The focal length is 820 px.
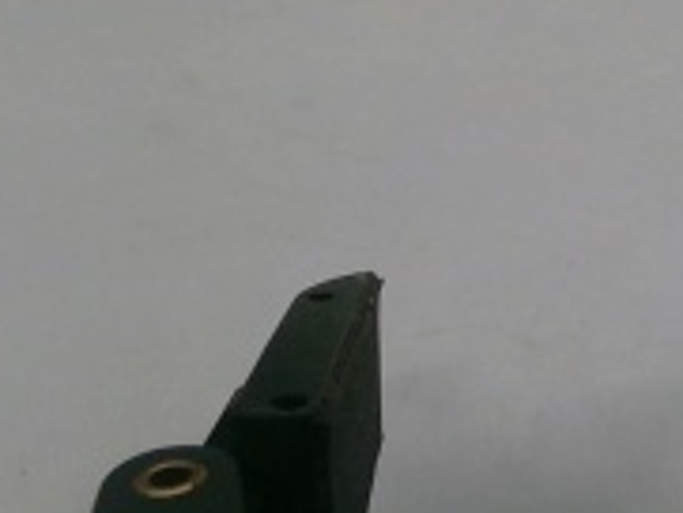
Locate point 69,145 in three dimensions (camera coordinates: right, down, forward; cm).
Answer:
(-6.2, -2.6, 20.3)

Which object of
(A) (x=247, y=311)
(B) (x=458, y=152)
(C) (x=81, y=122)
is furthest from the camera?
(C) (x=81, y=122)

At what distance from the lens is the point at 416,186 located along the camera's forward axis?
181 millimetres

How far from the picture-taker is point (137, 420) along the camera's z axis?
14.5 cm

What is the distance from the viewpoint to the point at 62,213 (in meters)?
0.19

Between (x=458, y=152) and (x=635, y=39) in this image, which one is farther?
(x=635, y=39)

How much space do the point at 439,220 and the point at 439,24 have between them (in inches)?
3.14

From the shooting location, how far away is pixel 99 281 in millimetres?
170

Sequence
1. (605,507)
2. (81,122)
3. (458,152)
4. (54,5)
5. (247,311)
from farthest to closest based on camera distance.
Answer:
1. (54,5)
2. (81,122)
3. (458,152)
4. (247,311)
5. (605,507)

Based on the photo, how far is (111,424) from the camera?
145 mm

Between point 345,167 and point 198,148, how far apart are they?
0.04 meters

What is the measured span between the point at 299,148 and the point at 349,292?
10.1 cm

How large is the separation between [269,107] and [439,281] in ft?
0.24

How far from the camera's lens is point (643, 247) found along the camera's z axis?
6.34 inches

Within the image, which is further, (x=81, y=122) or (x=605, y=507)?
(x=81, y=122)

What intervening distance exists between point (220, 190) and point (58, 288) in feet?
0.13

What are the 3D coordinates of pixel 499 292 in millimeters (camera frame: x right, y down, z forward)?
(31, 7, 156)

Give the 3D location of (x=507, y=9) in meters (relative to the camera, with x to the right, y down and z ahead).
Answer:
(0.047, -0.070, 0.231)

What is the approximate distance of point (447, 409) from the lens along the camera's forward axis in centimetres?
13.9

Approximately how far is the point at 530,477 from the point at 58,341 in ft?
0.30

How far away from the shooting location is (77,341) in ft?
0.52

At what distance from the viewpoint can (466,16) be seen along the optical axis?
22.9cm
